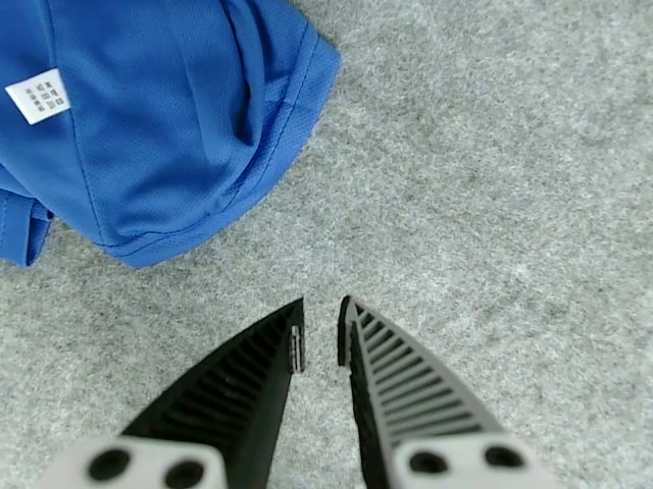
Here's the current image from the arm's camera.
far object the spot at pixel column 494, row 360 vs the spot at pixel column 247, row 85 ... the spot at pixel column 494, row 360
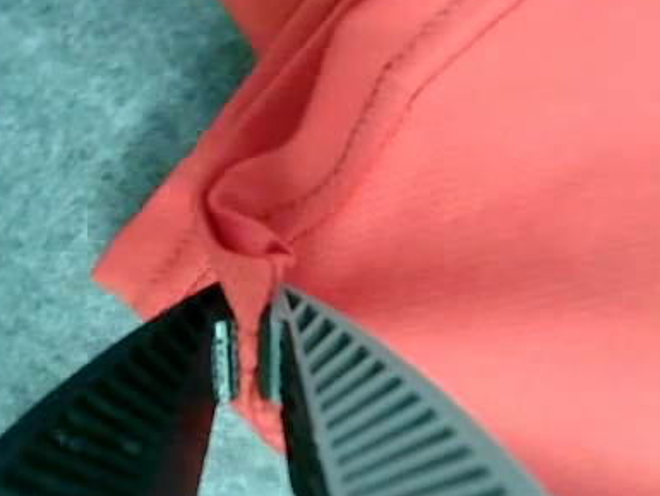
far object the spot at pixel column 91, row 163 vs the spot at pixel column 141, row 493 ... the spot at pixel column 91, row 163
